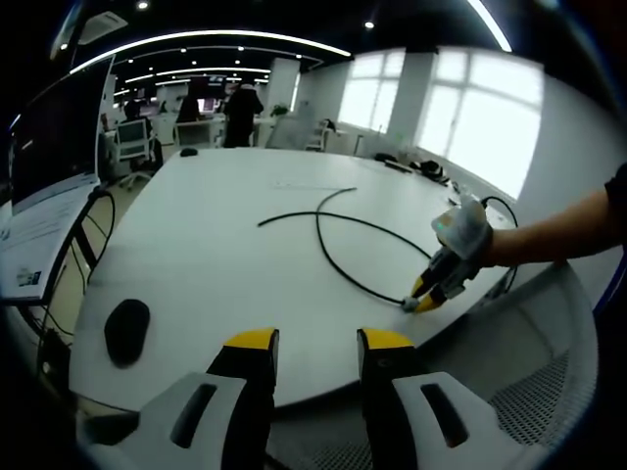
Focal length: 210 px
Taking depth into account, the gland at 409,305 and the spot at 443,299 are 6.2 cm apart.
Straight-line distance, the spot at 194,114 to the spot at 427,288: 229.5 cm.
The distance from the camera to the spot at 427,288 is 30.5 cm.
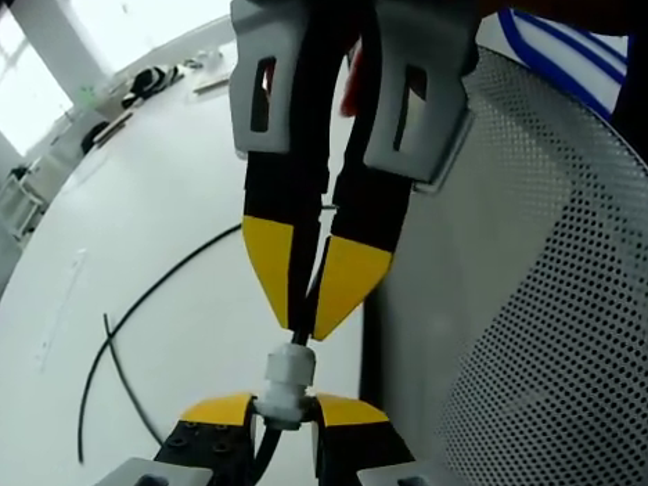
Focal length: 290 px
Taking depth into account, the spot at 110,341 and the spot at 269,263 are 38.9 cm apart.
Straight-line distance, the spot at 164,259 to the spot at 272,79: 39.0 cm.
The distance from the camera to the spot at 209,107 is 72.7 cm.
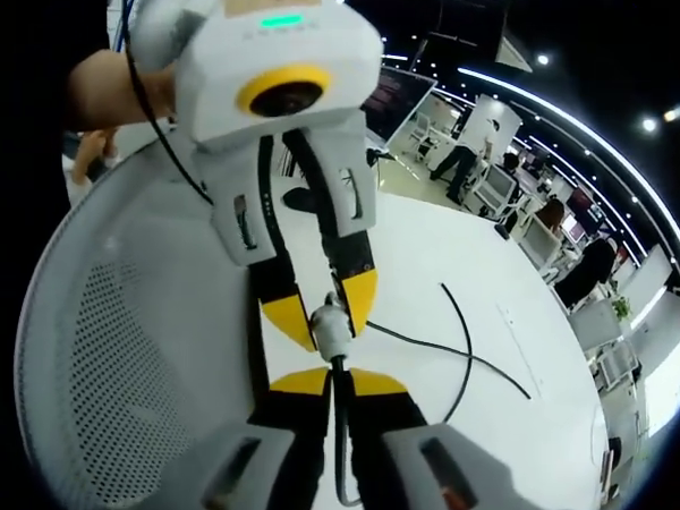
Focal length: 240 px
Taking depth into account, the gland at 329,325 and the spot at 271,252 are 4.7 cm apart.
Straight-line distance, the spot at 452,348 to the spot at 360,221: 37.2 cm.
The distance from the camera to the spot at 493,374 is 35.7 cm.
